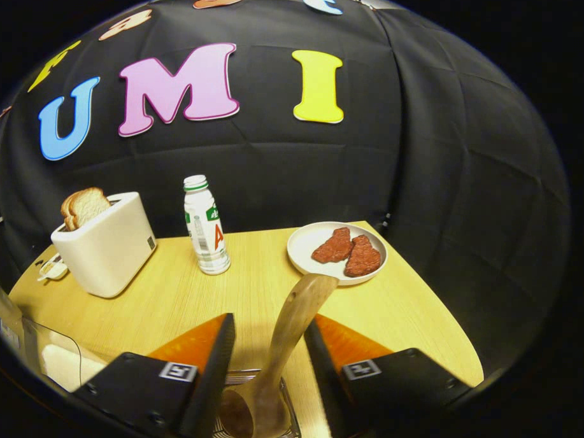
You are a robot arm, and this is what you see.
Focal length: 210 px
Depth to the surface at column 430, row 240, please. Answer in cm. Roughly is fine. 68 cm
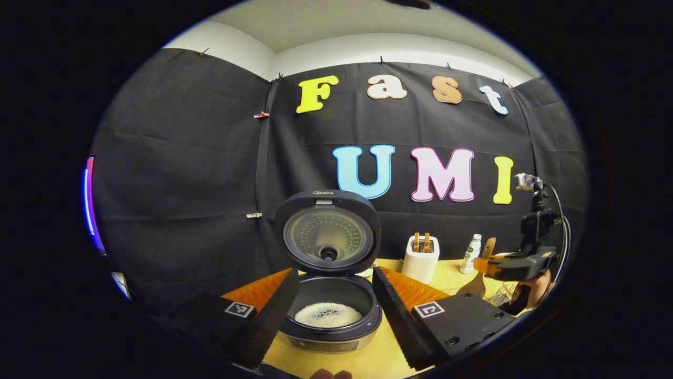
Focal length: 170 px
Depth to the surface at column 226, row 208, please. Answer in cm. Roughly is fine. 78 cm
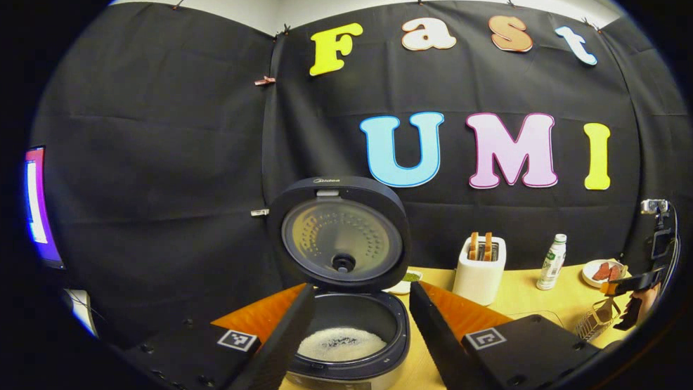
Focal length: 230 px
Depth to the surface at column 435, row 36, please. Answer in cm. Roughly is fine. 67 cm
